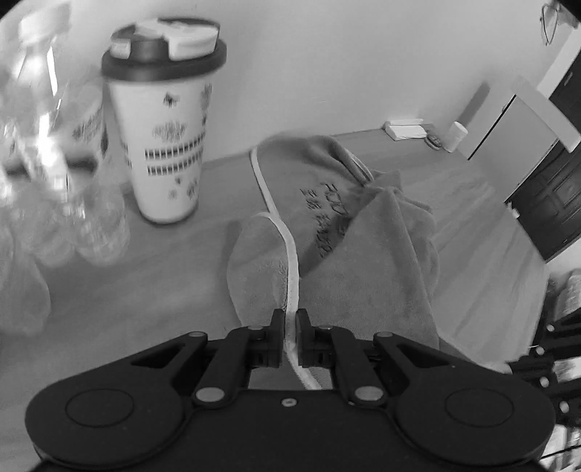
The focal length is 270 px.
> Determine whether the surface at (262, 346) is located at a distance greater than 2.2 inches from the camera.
Yes
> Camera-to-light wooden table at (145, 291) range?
Approximately 8.2 inches
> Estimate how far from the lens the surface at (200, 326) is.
Approximately 8.2 inches
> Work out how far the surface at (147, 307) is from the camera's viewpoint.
Approximately 7.9 inches
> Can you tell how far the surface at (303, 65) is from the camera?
Approximately 9.6 inches
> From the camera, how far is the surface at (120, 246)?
Approximately 8.3 inches
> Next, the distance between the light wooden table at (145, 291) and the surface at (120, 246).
Approximately 2.0 inches
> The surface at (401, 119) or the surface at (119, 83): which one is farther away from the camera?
The surface at (401, 119)
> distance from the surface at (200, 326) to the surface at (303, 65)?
Approximately 10.9 inches
